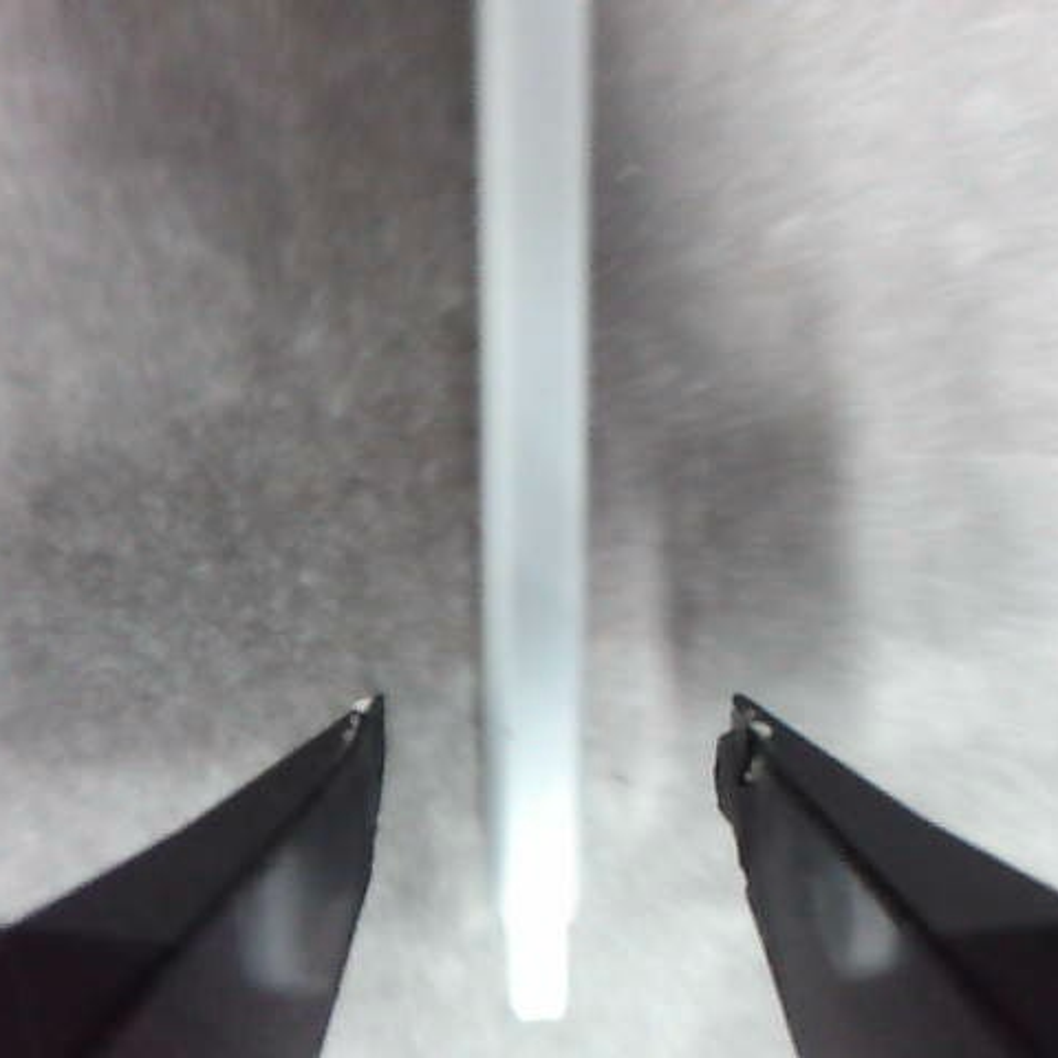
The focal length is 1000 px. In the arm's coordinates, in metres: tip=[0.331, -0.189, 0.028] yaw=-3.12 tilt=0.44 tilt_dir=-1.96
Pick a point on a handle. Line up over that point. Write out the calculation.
Handle: pixel (534, 554)
Going straight down, the gripper lands at: (552, 730)
Offset right in the picture ≈ -0.003 m
Offset up in the picture ≈ 0.023 m
Picture right, in the arm's axes = (cos(yaw), sin(yaw)) = (cos(-3.12), sin(-3.12)) = (-1.000, -0.022)
Picture up, in the arm's axes = (-sin(yaw), cos(yaw)) = (0.022, -1.000)
Move = offset right × picture right + offset up × picture up = -0.003 × (-1.000, -0.022) + 0.023 × (0.022, -1.000) = (0.004, -0.023) m
Goal = tip + move = (0.331, -0.189) + (0.004, -0.023) = (0.335, -0.212) m
Distance to move = √(0.004² + (-0.023)²) = 0.023 m
Lined up before moving (within 0.02 m)? 0.023 ≥ 0.02, so no
